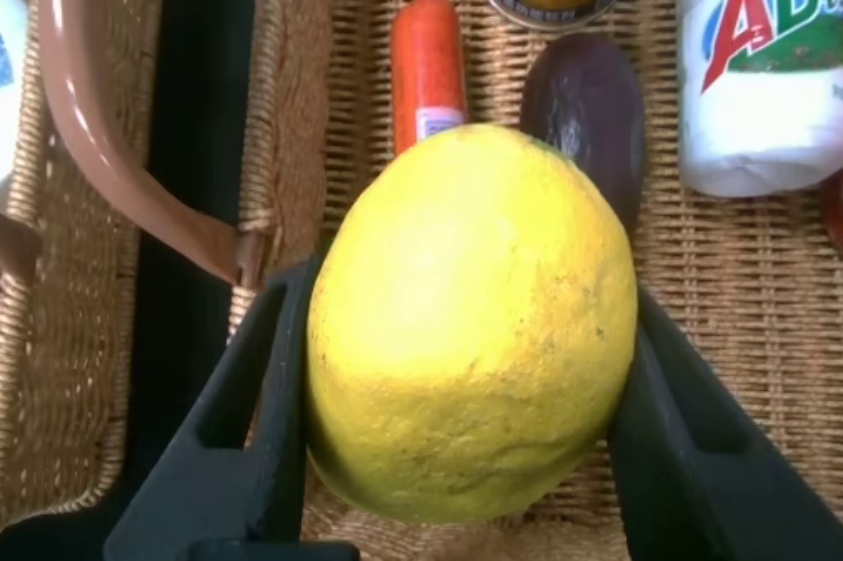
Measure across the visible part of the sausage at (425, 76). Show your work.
True size ~ 2.6 cm
Endpoints: (393, 77), (462, 76)
Size in pixels = sqrt((462 - 393)**2 + (77 - 76)**2) = 69 px
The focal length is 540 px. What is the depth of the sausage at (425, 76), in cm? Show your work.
Depth = focal length * true size / size in pixels = 540 * 2.6 / 69 = 20.3 cm
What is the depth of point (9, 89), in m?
0.182
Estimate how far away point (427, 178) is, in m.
0.097
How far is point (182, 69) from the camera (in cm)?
24.0
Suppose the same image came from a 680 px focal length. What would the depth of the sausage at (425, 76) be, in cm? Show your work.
Depth = focal length * true size / size in pixels = 680 * 2.6 / 69 = 25.6 cm
